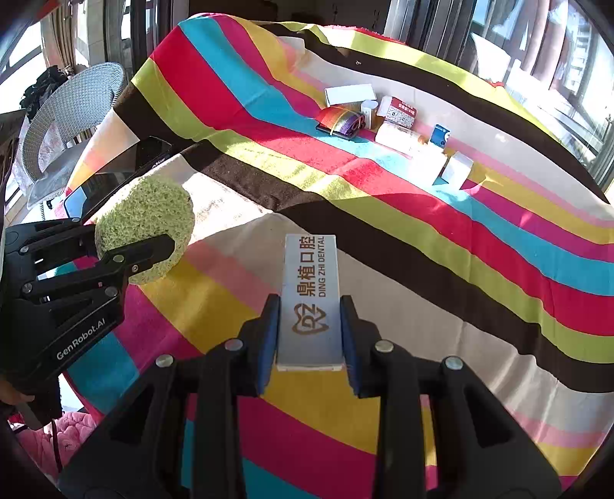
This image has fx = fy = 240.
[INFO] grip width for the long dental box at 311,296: 0.027 m.
